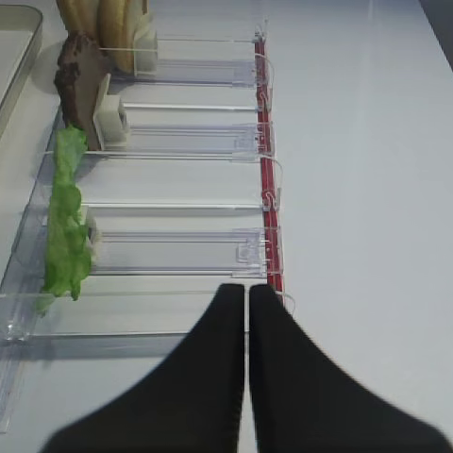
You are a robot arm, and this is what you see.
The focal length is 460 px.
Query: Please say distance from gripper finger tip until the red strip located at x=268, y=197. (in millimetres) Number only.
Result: 256
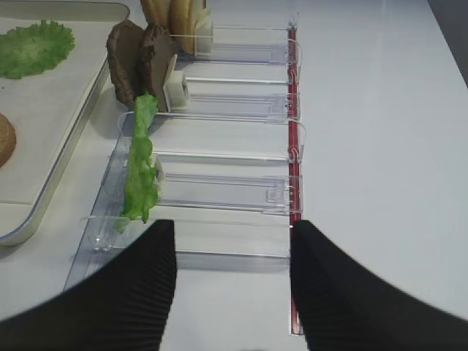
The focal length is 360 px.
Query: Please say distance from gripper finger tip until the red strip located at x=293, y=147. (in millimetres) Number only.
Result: 262
